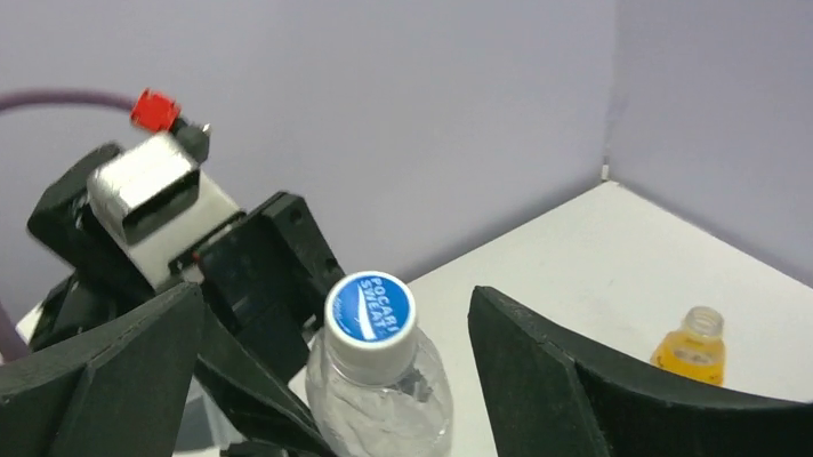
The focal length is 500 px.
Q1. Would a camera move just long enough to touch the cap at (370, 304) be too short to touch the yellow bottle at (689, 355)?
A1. Yes

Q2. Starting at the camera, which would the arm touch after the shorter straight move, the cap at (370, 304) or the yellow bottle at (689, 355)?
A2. The cap

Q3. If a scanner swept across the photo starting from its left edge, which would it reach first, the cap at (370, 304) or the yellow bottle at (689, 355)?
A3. The cap

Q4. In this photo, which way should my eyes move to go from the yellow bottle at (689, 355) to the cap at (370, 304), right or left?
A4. Left

